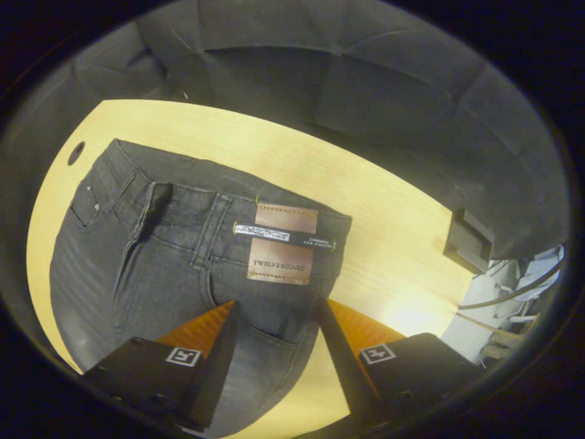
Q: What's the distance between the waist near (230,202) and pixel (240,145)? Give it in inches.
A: 2.8 inches
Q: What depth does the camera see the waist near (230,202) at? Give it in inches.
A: 5.5 inches
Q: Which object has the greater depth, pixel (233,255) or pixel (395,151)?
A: pixel (395,151)
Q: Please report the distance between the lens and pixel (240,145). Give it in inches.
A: 6.5 inches
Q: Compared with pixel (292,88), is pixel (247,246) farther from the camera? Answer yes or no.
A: no
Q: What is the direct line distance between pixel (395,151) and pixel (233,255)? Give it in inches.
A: 27.5 inches
